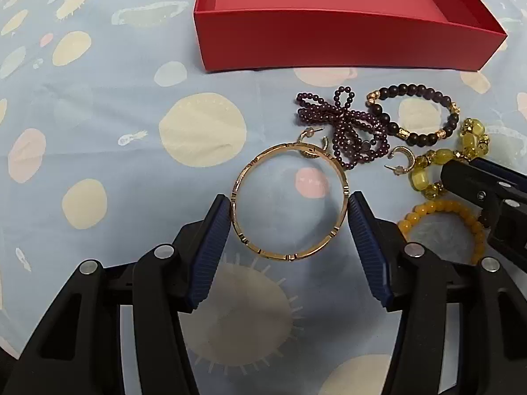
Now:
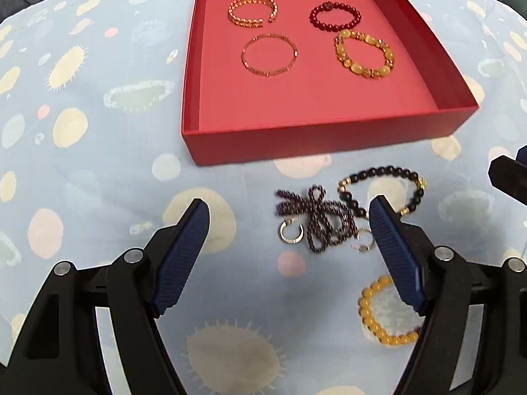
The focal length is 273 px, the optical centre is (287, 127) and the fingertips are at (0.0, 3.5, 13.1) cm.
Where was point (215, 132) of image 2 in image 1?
[231, 12]
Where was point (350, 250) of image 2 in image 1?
[384, 170]
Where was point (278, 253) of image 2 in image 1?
[296, 167]
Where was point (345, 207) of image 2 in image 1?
[376, 121]
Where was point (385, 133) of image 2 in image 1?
[413, 50]
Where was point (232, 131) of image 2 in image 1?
[249, 11]
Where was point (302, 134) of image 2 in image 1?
[325, 33]
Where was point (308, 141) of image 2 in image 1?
[331, 46]
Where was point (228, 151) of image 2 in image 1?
[243, 43]
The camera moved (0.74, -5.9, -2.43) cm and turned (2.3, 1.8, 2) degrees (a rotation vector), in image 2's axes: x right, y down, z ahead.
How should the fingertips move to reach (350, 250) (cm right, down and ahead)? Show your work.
In image 1: (384, 170)
Lens distortion: too large to triangulate
Estimated depth ≈ 17.9 cm
Right of the camera ≈ 4.6 cm
Down from the camera ≈ 8.9 cm
From the fingertips = (right, down, depth) - fingertips = (4.6, 8.9, 17.9) - (0.0, 3.5, 13.1) = (4.6, 5.4, 4.8) cm
Between the fingers? no
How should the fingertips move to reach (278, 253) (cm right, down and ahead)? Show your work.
In image 1: (296, 167)
Lens distortion: too large to triangulate
Estimated depth ≈ 17.5 cm
Right of the camera ≈ -0.6 cm
Down from the camera ≈ 8.8 cm
From the fingertips = (right, down, depth) - fingertips = (-0.6, 8.8, 17.5) - (0.0, 3.5, 13.1) = (-0.6, 5.3, 4.4) cm
Between the fingers? no
